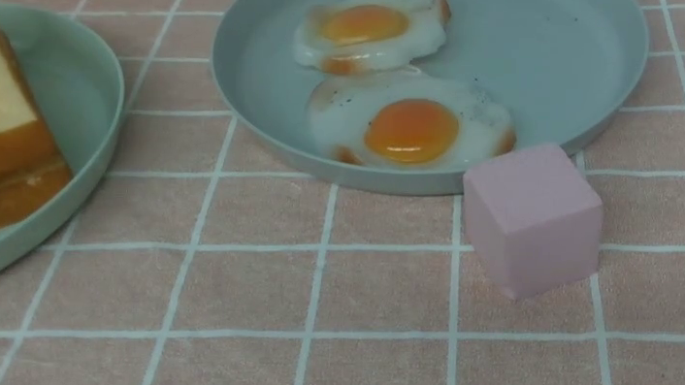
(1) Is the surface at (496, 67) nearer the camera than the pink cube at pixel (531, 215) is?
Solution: Nope
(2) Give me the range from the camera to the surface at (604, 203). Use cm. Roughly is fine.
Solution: 32cm
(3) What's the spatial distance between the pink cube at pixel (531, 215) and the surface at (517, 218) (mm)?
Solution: 4mm
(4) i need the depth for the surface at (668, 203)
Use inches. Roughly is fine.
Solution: 12in
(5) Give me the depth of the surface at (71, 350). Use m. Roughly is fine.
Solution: 0.30m
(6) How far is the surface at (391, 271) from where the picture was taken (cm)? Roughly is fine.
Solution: 31cm
